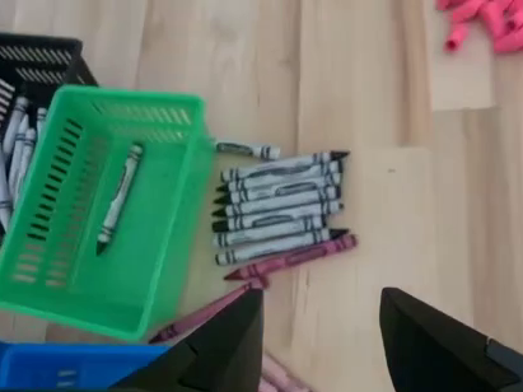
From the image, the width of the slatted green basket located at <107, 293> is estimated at 11 cm.
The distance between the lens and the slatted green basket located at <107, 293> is 30 cm.
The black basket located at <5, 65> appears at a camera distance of 34 cm.
